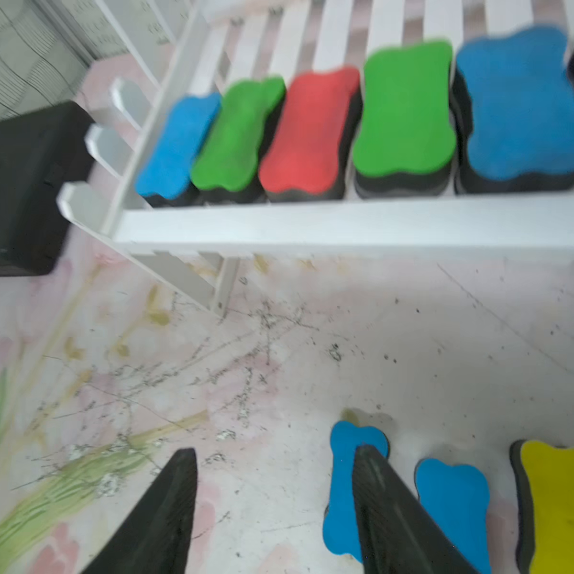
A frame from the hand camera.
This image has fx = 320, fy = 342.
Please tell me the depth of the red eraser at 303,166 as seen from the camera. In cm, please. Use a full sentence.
The red eraser at 303,166 has a depth from the camera of 14.3 cm.
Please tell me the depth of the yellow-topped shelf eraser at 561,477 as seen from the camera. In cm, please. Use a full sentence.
The yellow-topped shelf eraser at 561,477 has a depth from the camera of 17.3 cm.
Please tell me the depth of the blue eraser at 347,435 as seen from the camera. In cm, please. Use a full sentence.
The blue eraser at 347,435 has a depth from the camera of 22.0 cm.
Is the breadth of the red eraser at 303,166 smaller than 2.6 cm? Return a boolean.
false
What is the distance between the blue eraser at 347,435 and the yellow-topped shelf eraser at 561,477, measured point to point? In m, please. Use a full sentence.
A straight line from the blue eraser at 347,435 to the yellow-topped shelf eraser at 561,477 would be 0.114 m long.
